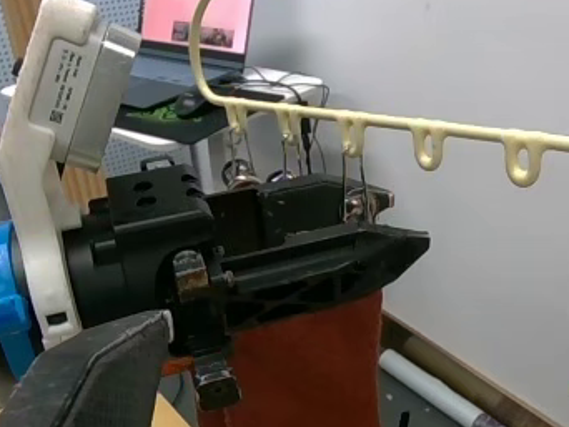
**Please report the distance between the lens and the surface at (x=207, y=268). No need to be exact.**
18 cm

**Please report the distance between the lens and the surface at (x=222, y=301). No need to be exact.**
18 cm

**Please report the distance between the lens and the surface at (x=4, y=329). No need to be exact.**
18 cm

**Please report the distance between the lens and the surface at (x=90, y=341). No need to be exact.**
9 cm

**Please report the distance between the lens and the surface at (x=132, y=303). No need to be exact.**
18 cm

